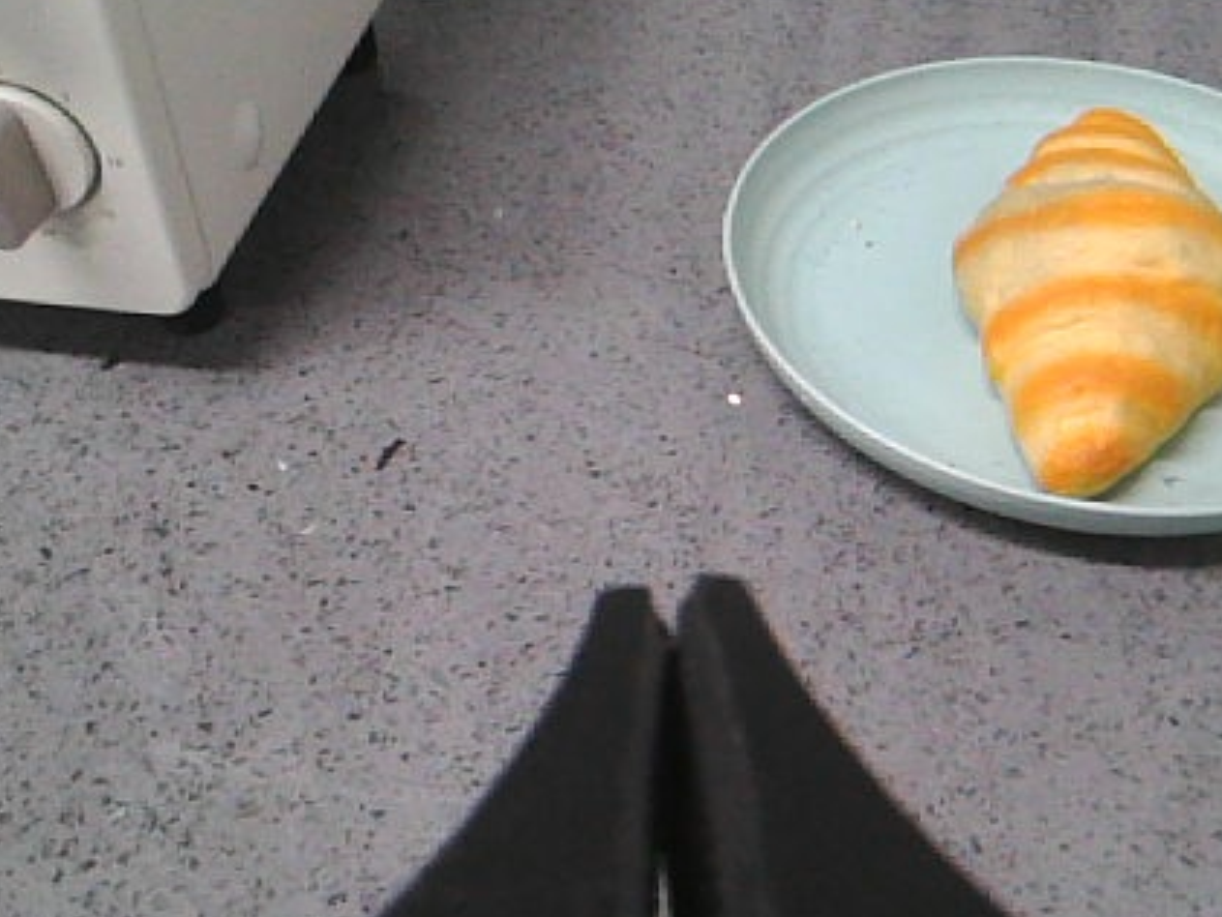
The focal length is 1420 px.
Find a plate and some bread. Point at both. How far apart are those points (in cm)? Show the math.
Plate: pixel (854, 201), depth ≈ 45.4 cm
Bread: pixel (1118, 303), depth ≈ 36.0 cm
Offset in the image plane ≈ 6.4 cm
Depth offset = 45.4 - 36.0 = 9.4 cm
Total distance = sqrt(offset in the image plane^2 + depth offset^2) = sqrt(6.4^2 + 9.4^2) = 11.4 cm
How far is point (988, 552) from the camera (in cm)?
35.2
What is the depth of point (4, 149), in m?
0.333
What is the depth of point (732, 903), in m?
0.071
